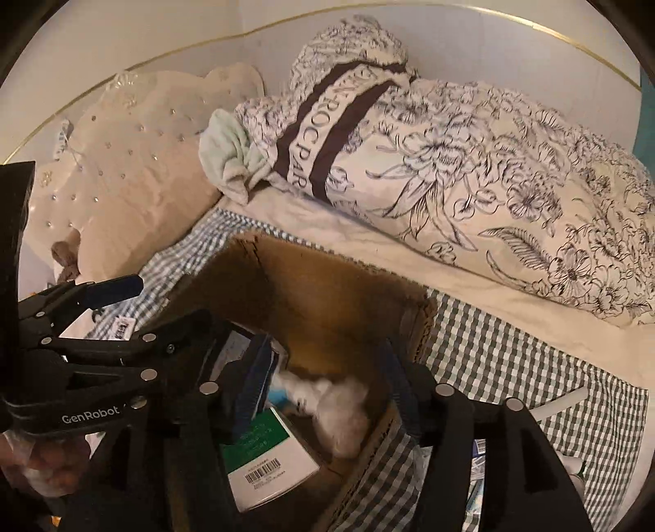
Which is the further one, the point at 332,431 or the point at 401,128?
the point at 401,128

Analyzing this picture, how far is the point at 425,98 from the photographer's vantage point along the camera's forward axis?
0.39 metres

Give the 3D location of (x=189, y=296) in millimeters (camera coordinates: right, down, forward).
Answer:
(-147, 23, 241)

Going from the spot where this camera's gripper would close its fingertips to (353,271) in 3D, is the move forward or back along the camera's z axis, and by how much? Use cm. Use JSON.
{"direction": "forward", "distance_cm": 9.6}

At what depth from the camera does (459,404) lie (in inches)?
2.58

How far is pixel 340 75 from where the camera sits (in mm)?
378

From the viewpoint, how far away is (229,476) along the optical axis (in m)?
0.16

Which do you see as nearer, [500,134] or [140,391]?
[140,391]

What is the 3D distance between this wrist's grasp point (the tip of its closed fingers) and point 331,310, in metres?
0.17

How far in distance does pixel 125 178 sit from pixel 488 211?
1.36m

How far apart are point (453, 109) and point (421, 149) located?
15.9cm

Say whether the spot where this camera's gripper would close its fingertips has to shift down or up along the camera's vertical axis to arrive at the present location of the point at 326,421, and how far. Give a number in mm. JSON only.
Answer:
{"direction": "down", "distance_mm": 115}

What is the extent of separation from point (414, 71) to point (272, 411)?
0.96 m

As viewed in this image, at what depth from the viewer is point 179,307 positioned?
0.763 ft

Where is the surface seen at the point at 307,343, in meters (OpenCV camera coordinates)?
(-0.028, 0.094, 0.336)

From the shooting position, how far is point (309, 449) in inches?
7.67

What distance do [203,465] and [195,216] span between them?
24.44 inches

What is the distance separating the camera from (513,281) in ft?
1.06

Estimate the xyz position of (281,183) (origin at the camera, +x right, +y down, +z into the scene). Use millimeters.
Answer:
(-113, -226, 591)

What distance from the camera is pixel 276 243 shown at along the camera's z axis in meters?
0.26

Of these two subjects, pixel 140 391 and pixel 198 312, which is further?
pixel 198 312

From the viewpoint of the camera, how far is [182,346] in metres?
0.11

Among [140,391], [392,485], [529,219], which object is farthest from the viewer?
[529,219]

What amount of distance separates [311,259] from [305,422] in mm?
177

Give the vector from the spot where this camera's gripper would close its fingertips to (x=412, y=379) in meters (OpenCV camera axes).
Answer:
(0.030, 0.002, -0.047)

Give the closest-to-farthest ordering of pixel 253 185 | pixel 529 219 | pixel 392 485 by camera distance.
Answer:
pixel 392 485
pixel 529 219
pixel 253 185

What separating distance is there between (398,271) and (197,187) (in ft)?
1.70
